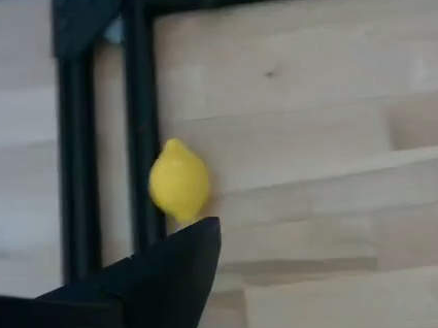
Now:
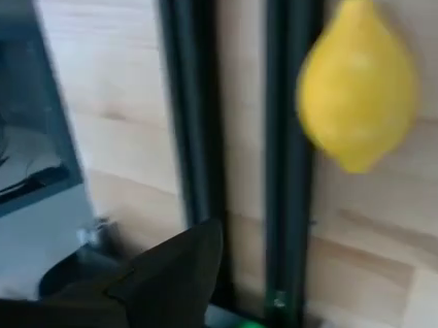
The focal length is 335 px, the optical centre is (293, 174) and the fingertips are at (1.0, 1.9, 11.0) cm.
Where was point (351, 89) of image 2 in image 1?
[176, 176]
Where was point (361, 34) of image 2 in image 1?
[177, 153]
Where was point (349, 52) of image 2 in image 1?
[173, 160]
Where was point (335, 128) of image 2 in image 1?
[171, 197]
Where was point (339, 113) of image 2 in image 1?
[172, 189]
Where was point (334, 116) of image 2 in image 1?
[169, 190]
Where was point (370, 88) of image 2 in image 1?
[185, 174]
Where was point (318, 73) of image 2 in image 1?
[158, 171]
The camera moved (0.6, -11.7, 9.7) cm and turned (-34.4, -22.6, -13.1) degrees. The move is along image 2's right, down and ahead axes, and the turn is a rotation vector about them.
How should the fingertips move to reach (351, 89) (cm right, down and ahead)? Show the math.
In image 1: (176, 176)
Lens distortion: small
Corrected for the turn = (176, 176) rotated by (34.4, 22.6, 13.1) degrees = (335, -63)
Disparity in y = -63 − 89 = -152 px
Pixels from centre = -63 − 174 = -237 px
Depth = (focal length × move down − pixels from centre × move ahead) / disparity = (335 × (-11.7) − (-237) × 9.7) / (-152) = (-3919.5 − (-2298.9)) / (-152) = -1620.6 / (-152) = 10.7 cm
Right of the camera = (x − centre x) × depth / focal length = (351 − 293) × 10.7 / 335 = 1.9 cm
Down from the camera = (y − centre y) × depth / focal length = (89 − 174) × 10.7 / 335 = -2.7 cm
From the fingertips = (right, down, depth) − fingertips = (1.9, -2.7, 10.7) − (1.0, 1.9, 11.0) = (0.9, -4.6, -0.3) cm
Would closing now pinch that exact spot? no
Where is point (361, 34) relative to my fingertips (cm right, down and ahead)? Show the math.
In image 1: (177, 153)
Lens distortion: small
Corrected for the turn = (177, 153) rotated by (34.4, 22.6, 13.1) degrees = (341, -98)
Disparity in y = -98 − 34 = -132 px
Pixels from centre = -98 − 174 = -272 px
Depth = (focal length × move down − pixels from centre × move ahead) / disparity = (335 × (-11.7) − (-272) × 9.7) / (-132) = (-3919.5 − (-2638.4)) / (-132) = -1281.1 / (-132) = 9.7 cm
Right of the camera = (x − centre x) × depth / focal length = (361 − 293) × 9.7 / 335 = 2.0 cm
Down from the camera = (y − centre y) × depth / focal length = (34 − 174) × 9.7 / 335 = -4.1 cm
From the fingertips = (right, down, depth) − fingertips = (2.0, -4.1, 9.7) − (1.0, 1.9, 11.0) = (1.0, -6.0, -1.3) cm
Would closing now pinch that exact spot? no
